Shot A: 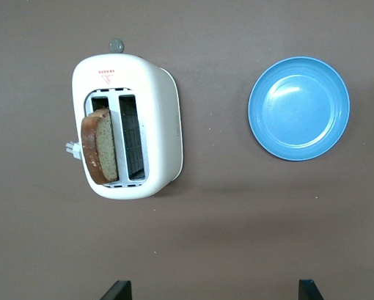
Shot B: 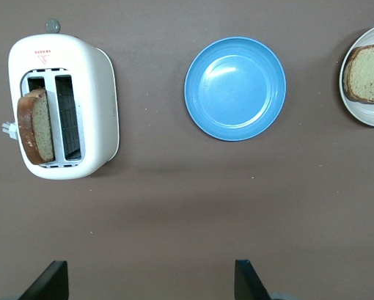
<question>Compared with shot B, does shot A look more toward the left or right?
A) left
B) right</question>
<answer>A) left</answer>
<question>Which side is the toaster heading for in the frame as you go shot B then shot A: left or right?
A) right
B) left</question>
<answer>A) right</answer>
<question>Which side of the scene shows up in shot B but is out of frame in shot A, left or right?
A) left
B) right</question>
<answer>B) right</answer>
